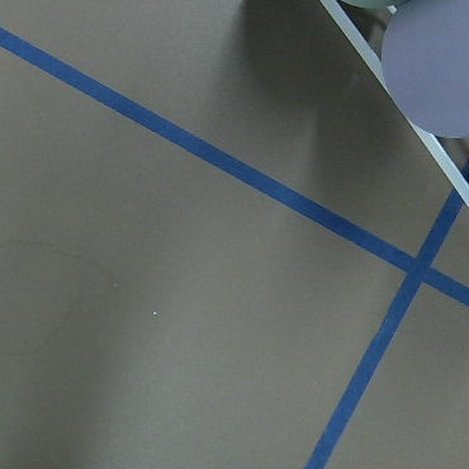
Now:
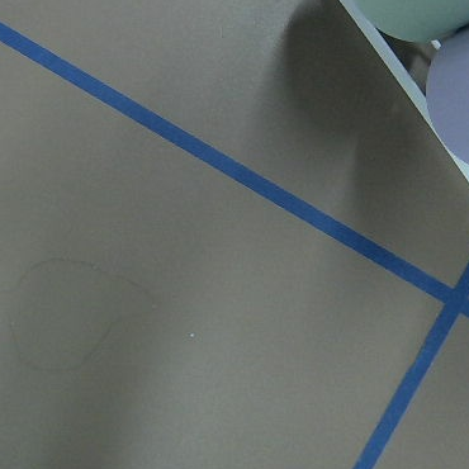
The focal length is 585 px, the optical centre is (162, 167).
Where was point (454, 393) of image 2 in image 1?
[418, 361]
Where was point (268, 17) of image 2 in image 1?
out of view
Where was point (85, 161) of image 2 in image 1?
[41, 140]
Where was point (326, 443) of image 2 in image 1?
[292, 415]
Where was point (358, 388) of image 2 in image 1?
[323, 360]
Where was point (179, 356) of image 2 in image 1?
[143, 335]
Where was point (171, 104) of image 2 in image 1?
[128, 79]
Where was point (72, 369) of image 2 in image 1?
[35, 352]
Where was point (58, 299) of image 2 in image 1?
[18, 282]
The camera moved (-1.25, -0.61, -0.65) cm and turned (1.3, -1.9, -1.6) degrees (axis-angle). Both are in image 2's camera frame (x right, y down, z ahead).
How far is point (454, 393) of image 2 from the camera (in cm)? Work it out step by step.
Match in image 1: (418, 361)
Lens distortion: small
Without the rotation = (418, 361) rotated by (-1.3, 1.9, 1.6) degrees = (438, 386)
Shift in x = 438 - 454 = -16 px
Pixels from centre = 438 - 162 = 276 px
Depth = (focal length · move right - pixels from centre · move ahead) / shift = (585 · (-1.25) - 276 · (-0.65)) / (-16) = (-731.25 - (-179.4)) / (-16) = -551.85 / (-16) = 34.5 cm
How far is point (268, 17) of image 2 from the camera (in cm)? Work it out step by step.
Match in image 1: out of view, so can't triangulate
Depth ≈ 35.9 cm
